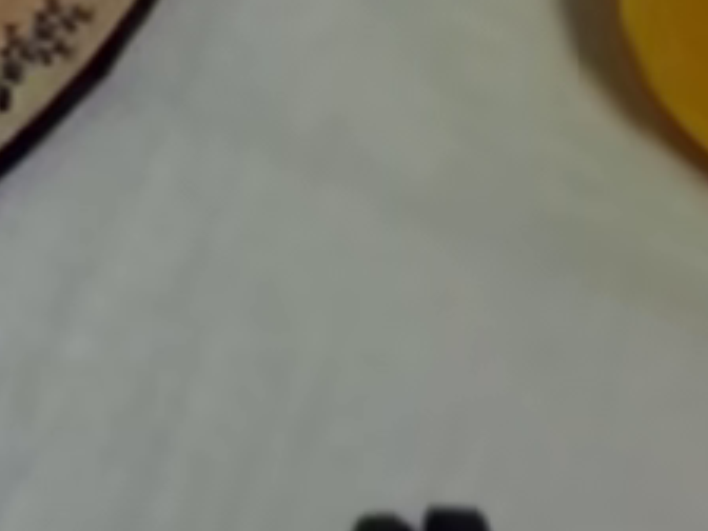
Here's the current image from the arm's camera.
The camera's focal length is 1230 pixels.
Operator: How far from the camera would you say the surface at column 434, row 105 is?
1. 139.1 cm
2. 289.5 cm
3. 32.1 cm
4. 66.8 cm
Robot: 3. 32.1 cm
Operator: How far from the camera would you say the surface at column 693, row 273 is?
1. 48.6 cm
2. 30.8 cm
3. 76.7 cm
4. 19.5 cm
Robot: 2. 30.8 cm
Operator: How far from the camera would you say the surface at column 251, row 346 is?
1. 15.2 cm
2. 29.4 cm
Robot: 2. 29.4 cm
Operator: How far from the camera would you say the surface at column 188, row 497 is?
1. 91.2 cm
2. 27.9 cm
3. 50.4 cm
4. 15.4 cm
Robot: 2. 27.9 cm
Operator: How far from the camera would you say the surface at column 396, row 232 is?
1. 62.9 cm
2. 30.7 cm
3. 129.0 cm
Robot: 2. 30.7 cm
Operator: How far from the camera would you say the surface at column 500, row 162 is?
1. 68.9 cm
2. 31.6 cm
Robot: 2. 31.6 cm
